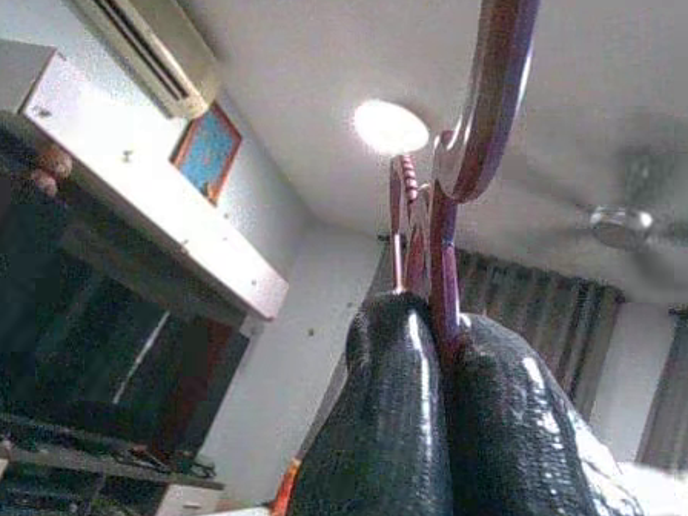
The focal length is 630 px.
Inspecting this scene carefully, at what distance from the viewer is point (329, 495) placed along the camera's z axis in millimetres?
61

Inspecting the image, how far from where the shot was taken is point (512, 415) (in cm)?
6.6

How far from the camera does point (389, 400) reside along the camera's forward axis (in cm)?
6.7

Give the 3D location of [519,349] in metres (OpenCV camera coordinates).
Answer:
(0.023, 0.012, 0.079)

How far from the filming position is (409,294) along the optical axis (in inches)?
3.52

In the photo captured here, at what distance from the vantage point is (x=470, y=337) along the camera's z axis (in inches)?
3.21

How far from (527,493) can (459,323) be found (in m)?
0.032

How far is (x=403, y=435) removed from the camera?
6.3 cm

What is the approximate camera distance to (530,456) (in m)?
0.061

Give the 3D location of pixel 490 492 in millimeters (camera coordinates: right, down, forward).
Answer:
(15, 23, 60)

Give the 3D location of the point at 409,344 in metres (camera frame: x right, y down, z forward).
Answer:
(0.008, 0.011, 0.076)

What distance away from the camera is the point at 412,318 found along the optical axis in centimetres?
8.2

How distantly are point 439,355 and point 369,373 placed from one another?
14 mm

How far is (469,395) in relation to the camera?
2.80 inches
